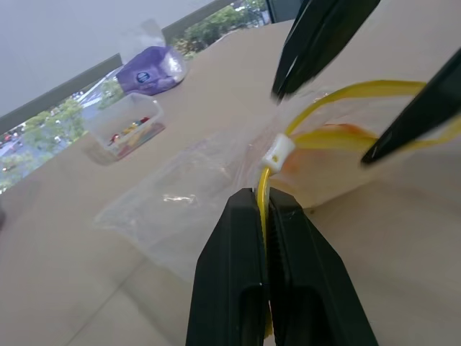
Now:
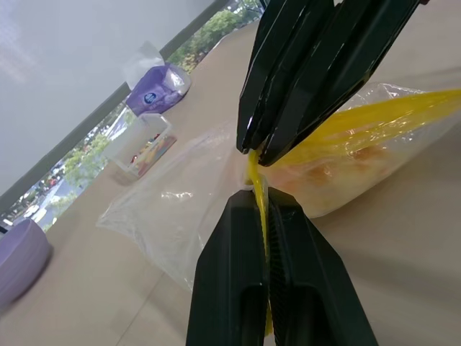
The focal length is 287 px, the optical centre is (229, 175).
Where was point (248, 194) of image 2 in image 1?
on the gripper
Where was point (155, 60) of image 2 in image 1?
[156, 40]
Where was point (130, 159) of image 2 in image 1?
[110, 137]
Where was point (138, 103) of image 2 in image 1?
[129, 80]
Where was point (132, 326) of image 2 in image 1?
[98, 314]
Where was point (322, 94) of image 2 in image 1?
moved
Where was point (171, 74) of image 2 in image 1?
[170, 58]
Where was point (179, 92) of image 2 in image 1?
[175, 79]
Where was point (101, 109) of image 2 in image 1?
[85, 76]
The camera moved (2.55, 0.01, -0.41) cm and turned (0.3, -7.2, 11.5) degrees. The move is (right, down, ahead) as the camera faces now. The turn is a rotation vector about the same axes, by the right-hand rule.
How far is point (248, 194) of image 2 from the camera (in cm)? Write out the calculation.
Match in image 1: it moves with the camera, so can't triangulate
Depth by eye ≈ 8.6 cm
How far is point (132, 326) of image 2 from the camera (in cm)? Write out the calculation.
Match in image 1: (98, 314)
Lens distortion: small
With the camera's turn undone = (98, 314) rotated by (-0.3, 7.2, -11.5) degrees = (168, 329)
Disparity in x = 168 - 132 = 36 px
Pixels from centre = 168 - 229 = -61 px
Depth = (focal length × move right - pixels from centre × move ahead) / disparity = (287 × 2.55 - (-61) × (-0.41)) / 36 = (731.85 - 25.01) / 36 = 706.84 / 36 = 19.6 cm
